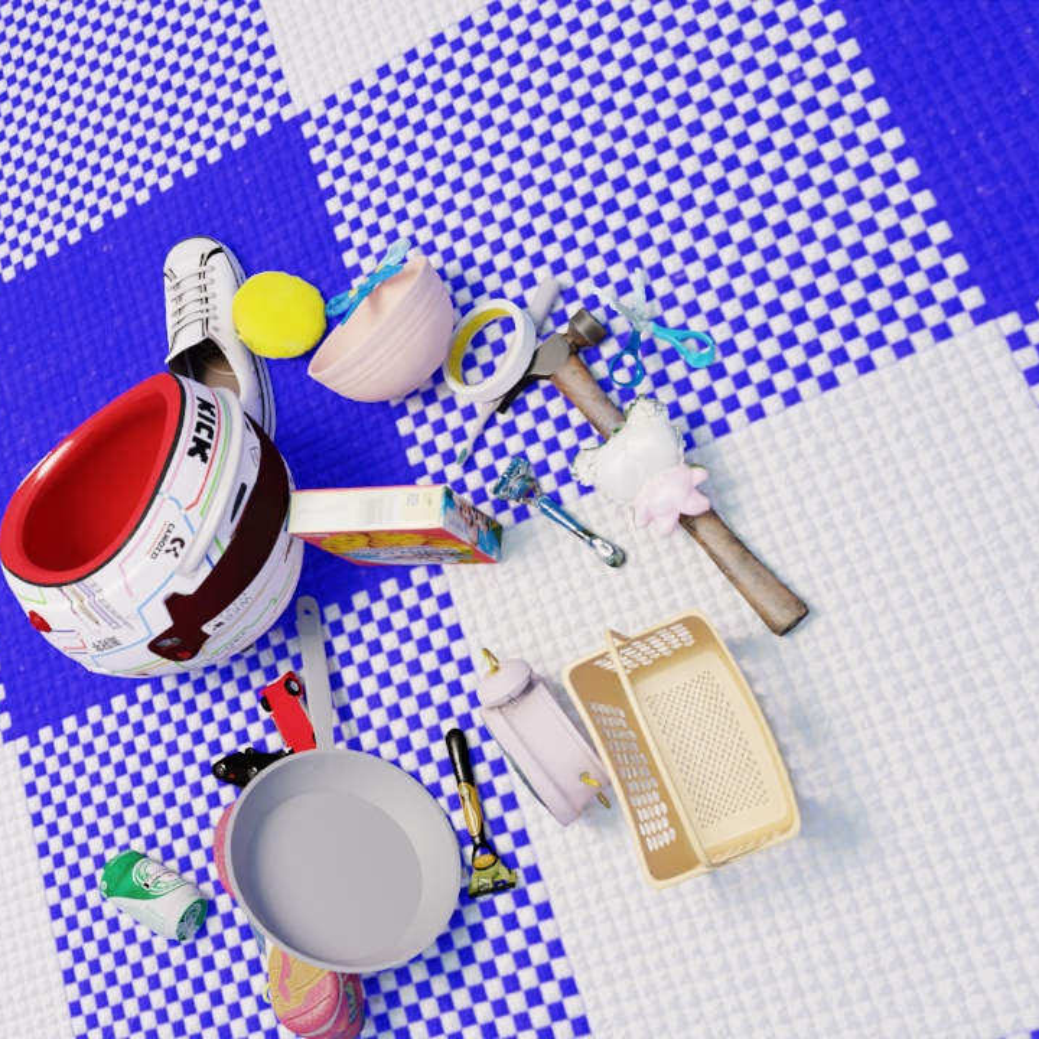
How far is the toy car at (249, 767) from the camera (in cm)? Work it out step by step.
Edges: (211, 773), (291, 752)
True size ≈ 7.5 cm
Apparent size = √((291 − 211)² + (773 − 752)²) = 83 px
Focal length ≈ 1320 px
Distance = focal length × true size / apparent size = 1320 × 7.5 / 83 = 119.3 cm
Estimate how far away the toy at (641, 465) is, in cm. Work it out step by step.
Edges: (620, 424), (706, 512)
True size ≈ 10.1 cm
Apparent size = √((706 − 620)² + (512 − 424)²) = 123 px
Distance = focal length × true size / apparent size = 1320 × 10.1 / 123 = 108.4 cm
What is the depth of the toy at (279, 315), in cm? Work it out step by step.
Edges: (231, 316), (326, 316)
True size ≈ 9.3 cm
Apparent size = 326 − 231 = 95 px
Distance = focal length × true size / apparent size = 1320 × 9.3 / 95 = 129.2 cm
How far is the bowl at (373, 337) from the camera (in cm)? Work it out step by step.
Edges: (321, 384), (435, 269)
True size ≈ 14.7 cm
Apparent size = √((435 − 321)² + (384 − 269)²) = 162 px
Distance = focal length × true size / apparent size = 1320 × 14.7 / 162 = 119.8 cm
